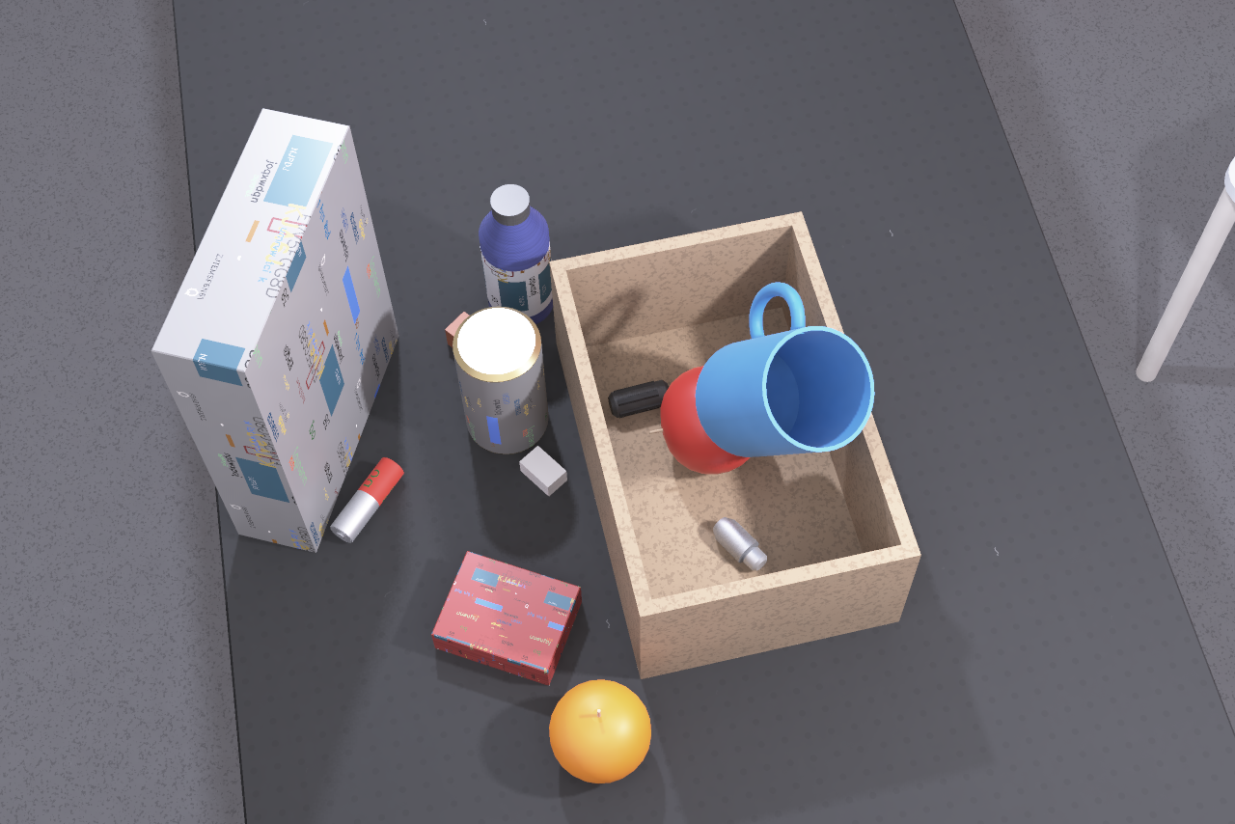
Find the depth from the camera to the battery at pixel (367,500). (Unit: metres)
About 1.34m.

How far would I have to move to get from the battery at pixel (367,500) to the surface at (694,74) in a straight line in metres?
I get 0.51m.

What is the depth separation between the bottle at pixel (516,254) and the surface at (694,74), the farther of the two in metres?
About 0.22m further away.

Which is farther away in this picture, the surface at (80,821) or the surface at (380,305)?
That's the surface at (80,821).

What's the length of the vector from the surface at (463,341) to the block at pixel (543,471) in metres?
It comes to 0.13m.

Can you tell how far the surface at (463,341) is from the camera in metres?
I'd say 1.29m.

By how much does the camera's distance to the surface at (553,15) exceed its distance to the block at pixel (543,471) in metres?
That's about 0.25m.

